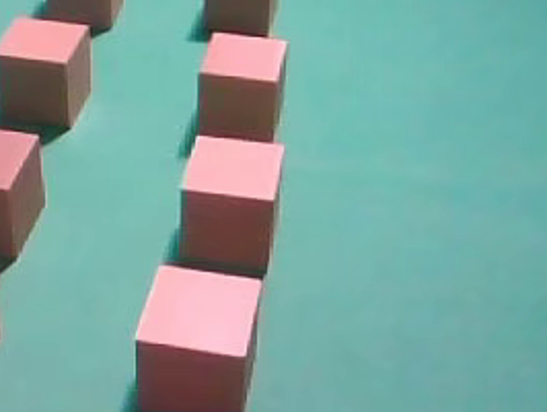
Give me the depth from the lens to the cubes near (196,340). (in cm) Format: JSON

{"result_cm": 26.4}

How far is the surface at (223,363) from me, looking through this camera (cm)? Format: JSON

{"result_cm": 26.4}

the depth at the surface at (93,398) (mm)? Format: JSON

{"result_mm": 280}

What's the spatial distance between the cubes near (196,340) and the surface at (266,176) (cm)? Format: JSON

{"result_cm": 7.7}

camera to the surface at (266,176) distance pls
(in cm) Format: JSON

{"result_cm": 32.4}

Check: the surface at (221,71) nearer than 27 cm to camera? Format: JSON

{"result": false}

